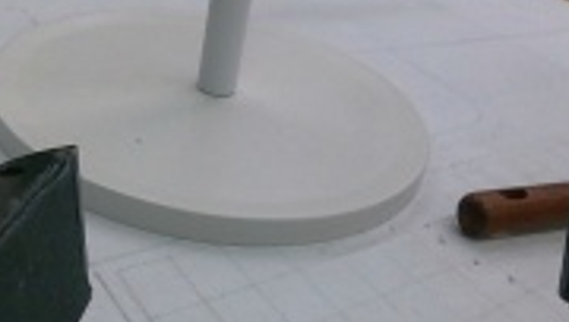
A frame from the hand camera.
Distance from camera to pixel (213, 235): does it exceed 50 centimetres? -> no
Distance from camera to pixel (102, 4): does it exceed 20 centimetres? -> yes
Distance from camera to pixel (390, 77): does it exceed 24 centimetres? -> yes
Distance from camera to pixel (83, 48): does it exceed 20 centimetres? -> yes
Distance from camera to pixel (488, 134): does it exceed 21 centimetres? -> yes
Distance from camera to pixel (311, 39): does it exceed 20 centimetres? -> yes
